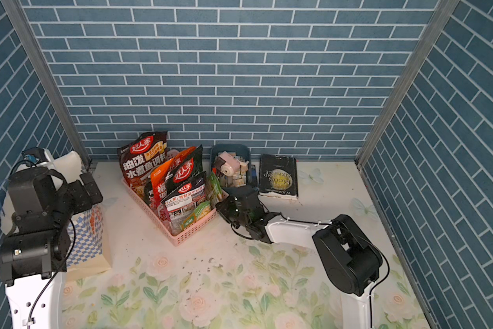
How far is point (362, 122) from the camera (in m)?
1.133
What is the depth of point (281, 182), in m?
1.147
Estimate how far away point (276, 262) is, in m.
0.941
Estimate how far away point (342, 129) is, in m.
1.167
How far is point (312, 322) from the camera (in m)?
0.828
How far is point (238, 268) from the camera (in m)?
0.929
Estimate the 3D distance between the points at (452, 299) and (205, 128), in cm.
94.7
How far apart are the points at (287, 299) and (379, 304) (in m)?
0.278
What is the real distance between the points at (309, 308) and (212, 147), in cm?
69.3
